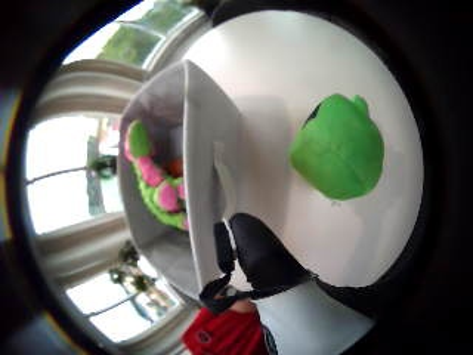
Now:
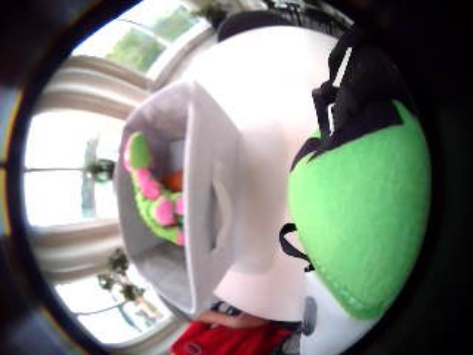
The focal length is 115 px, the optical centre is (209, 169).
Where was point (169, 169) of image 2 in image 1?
[170, 155]
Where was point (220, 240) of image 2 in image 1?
[225, 220]
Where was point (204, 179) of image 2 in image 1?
[205, 159]
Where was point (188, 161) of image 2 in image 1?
[187, 139]
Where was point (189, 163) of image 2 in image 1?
[188, 140]
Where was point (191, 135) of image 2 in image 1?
[188, 112]
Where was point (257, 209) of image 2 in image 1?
[261, 189]
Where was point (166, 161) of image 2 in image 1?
[167, 148]
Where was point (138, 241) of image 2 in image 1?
[144, 231]
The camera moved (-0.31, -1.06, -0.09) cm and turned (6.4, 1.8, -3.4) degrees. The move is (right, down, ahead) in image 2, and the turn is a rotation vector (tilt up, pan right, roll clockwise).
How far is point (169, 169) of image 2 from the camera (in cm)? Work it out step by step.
In image 1: (170, 155)
Lens distortion: small
Without the rotation = (170, 155) rotated by (-6.4, -1.8, 3.4) degrees = (167, 165)
Shift in y = 165 - 169 = -4 px, too small to triangulate
Depth ≈ 31.3 cm
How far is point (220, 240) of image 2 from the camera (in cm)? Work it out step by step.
In image 1: (225, 220)
Lens distortion: too large to triangulate
Depth ≈ 14.8 cm
